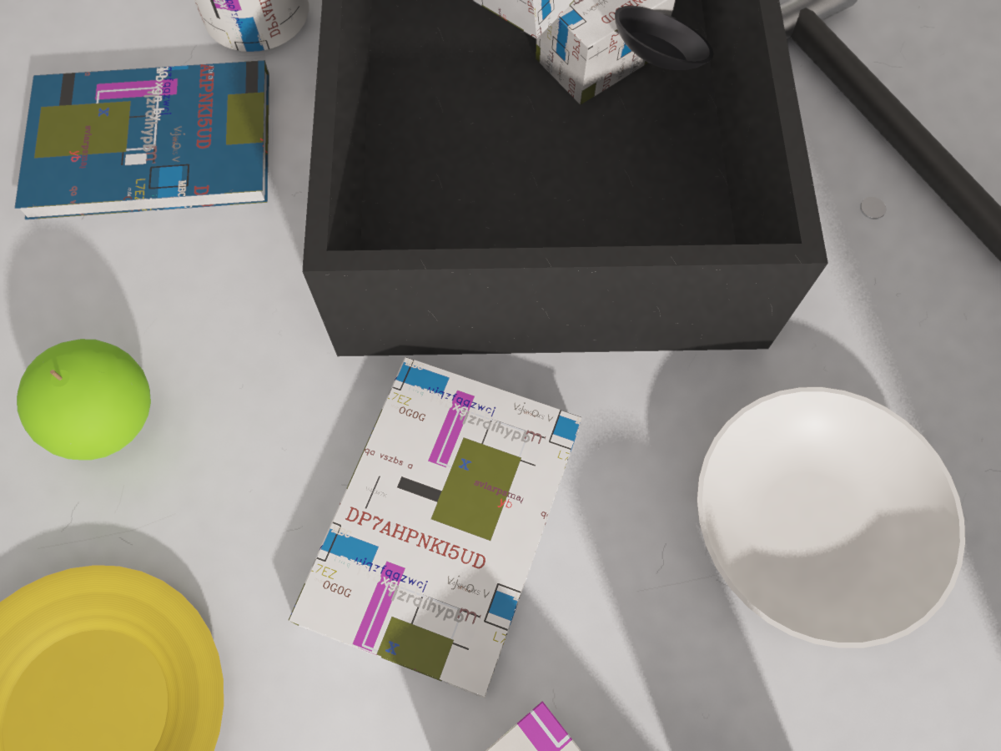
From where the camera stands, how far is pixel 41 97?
0.676 metres

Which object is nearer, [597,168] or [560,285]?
[560,285]

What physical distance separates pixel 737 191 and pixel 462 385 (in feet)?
0.814

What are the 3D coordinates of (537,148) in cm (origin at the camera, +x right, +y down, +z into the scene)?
(2.8, -17.4, 67.6)

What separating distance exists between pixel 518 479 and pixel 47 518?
0.304 m

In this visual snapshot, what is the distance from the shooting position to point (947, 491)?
542 mm

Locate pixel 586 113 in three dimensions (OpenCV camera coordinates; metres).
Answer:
(0.067, -0.205, 0.689)

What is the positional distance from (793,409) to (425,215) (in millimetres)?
294

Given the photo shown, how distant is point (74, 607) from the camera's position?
1.758 ft

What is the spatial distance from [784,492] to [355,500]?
0.275 m

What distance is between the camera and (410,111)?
0.688m

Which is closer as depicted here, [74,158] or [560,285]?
[560,285]

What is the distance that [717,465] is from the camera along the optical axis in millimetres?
558

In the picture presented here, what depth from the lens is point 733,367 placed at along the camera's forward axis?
610 mm

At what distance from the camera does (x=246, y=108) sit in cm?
67.3

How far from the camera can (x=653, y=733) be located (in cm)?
52.0

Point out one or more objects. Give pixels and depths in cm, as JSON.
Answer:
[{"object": "book", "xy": [439, 526], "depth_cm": 54.3}]
